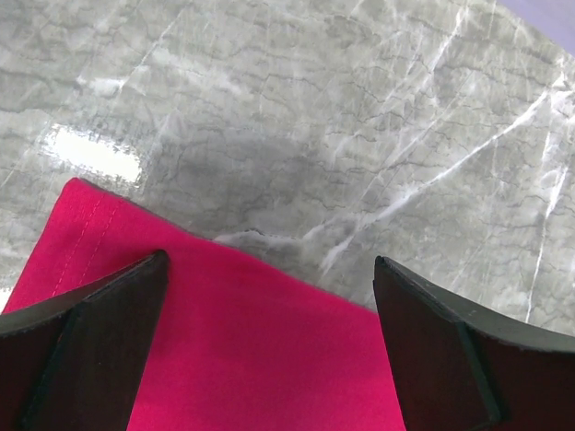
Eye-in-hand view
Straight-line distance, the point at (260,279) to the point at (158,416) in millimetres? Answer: 75 millimeters
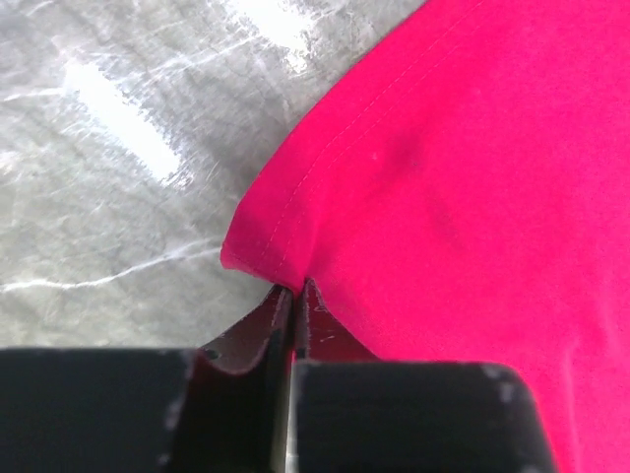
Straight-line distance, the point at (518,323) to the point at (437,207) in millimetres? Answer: 80 millimeters
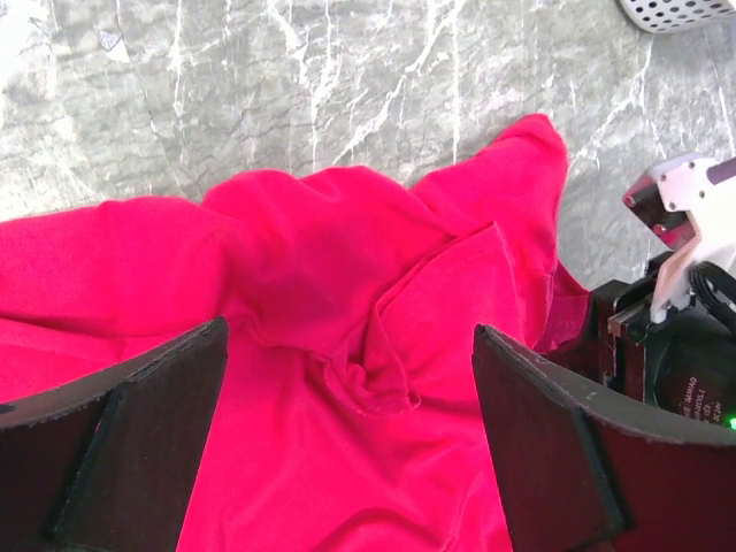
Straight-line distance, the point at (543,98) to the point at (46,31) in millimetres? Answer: 329 millimeters
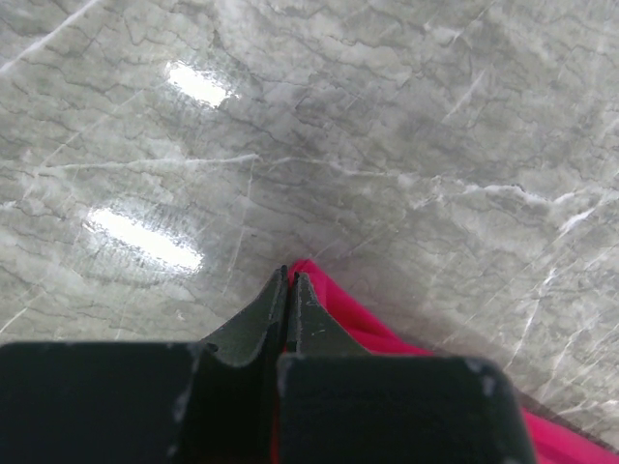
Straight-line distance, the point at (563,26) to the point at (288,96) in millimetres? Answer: 132 millimeters
